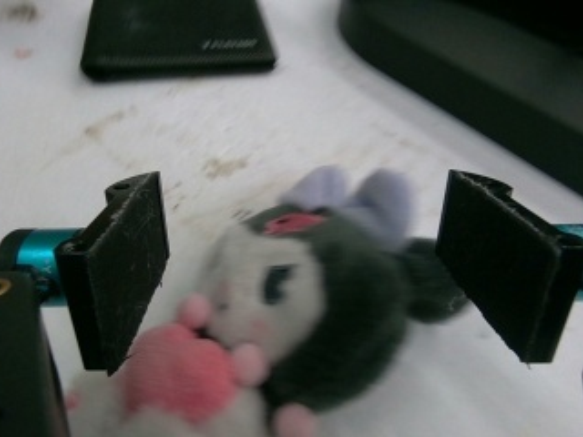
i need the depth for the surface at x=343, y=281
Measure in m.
Approx. 0.120 m
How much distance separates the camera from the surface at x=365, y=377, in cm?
Approx. 11.1 cm
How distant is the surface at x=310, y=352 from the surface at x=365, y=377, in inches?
Approx. 0.7 in
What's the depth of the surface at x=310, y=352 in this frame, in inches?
Approx. 4.6 in
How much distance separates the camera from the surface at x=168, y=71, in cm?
Approx. 23.5 cm
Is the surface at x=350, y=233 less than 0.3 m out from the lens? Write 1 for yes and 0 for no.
1
